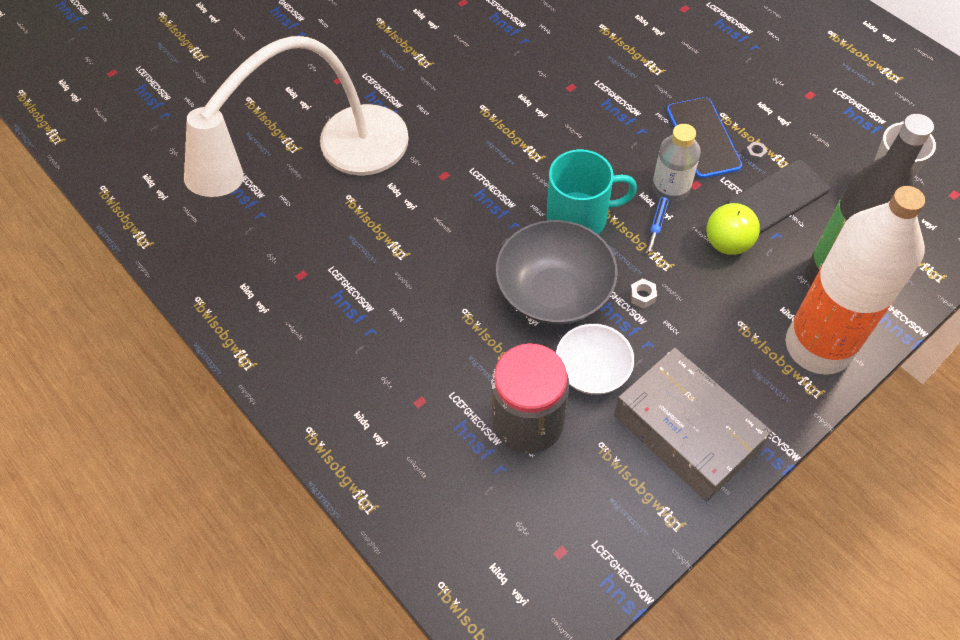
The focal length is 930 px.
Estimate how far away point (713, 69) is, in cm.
146.0
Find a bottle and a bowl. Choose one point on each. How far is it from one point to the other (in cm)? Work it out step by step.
Bottle: at (676, 164), depth ≈ 126.4 cm
Bowl: at (556, 271), depth ≈ 127.4 cm
Difference across the image ≈ 21.7 cm
Depth difference = 127.4 − 126.4 = 1.0 cm
Total distance = √(difference across the image² + depth difference²) = √(21.7² + 1.0²) = 21.7 cm
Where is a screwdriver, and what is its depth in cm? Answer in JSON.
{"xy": [658, 220], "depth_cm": 130.1}
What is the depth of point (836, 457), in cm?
192.6
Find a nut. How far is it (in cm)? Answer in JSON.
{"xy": [644, 287], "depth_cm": 125.3}
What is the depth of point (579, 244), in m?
1.270
